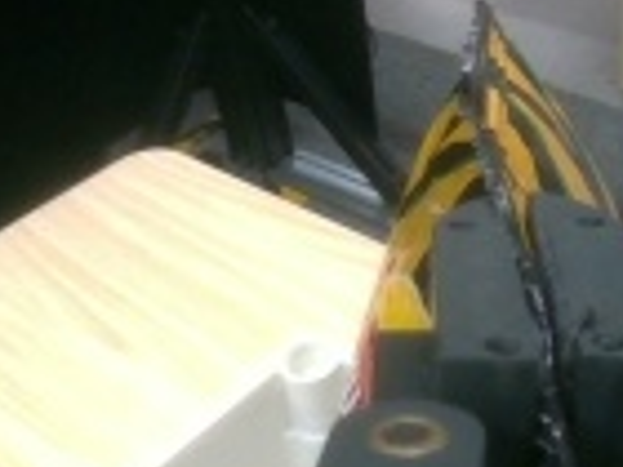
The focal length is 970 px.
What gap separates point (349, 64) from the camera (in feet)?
4.52

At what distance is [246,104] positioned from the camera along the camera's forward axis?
1.53m

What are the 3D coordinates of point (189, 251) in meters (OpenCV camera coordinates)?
(-0.057, 0.008, 0.477)

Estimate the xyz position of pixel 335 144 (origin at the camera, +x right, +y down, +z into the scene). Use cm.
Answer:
(4.4, -14.3, 155.4)

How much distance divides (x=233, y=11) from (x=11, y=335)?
104.9 cm

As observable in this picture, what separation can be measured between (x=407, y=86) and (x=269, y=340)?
1.46 m

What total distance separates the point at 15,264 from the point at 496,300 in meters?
0.43

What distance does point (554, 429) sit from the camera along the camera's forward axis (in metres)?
0.08

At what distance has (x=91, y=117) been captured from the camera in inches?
56.74

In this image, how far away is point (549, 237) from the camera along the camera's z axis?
0.336ft

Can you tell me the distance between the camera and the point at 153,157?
0.55 m

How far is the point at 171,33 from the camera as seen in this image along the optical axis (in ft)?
4.81

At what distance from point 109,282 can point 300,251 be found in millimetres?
91

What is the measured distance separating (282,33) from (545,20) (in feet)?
2.45

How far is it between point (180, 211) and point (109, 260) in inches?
1.79

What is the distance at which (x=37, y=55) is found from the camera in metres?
1.34

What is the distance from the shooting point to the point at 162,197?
1.696 feet

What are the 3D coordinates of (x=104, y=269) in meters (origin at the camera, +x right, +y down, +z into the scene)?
(-0.097, 0.017, 0.477)
